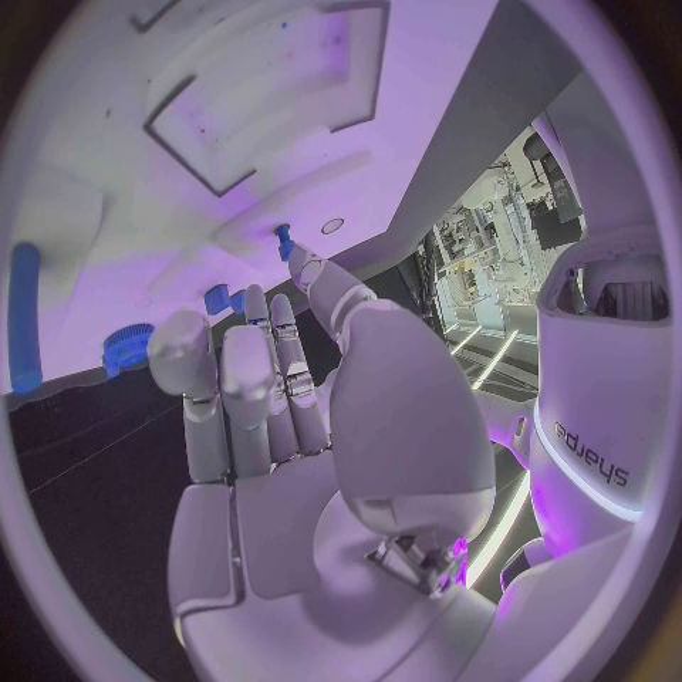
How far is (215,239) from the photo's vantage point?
0.107 meters

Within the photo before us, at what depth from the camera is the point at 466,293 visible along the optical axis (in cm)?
305.4

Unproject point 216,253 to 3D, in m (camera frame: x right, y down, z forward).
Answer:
(-0.086, -0.051, 0.120)

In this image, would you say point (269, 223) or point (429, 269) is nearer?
point (269, 223)

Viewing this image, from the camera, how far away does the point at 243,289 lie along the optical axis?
0.200 metres

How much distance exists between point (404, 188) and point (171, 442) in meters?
0.889

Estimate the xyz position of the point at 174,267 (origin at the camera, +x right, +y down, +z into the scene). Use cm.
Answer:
(-11.3, -4.1, 10.4)

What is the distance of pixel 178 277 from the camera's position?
0.115 metres

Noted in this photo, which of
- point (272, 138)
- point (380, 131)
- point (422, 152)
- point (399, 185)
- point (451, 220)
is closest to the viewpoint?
point (272, 138)

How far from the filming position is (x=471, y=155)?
13.1cm

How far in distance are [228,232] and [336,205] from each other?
0.278 ft

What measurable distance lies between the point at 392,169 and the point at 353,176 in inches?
1.50

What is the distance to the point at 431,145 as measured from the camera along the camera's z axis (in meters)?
0.107

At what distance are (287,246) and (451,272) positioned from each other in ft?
12.600

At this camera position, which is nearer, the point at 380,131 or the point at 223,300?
the point at 380,131

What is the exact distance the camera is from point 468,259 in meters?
2.738

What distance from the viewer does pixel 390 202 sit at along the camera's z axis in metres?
0.180
